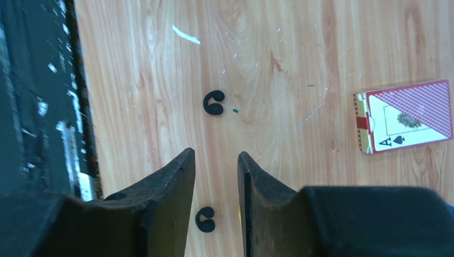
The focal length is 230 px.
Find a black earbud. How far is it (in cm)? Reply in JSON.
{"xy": [214, 109], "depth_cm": 24.6}
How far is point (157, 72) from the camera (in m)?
0.245
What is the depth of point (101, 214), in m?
0.043
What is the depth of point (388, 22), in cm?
25.1
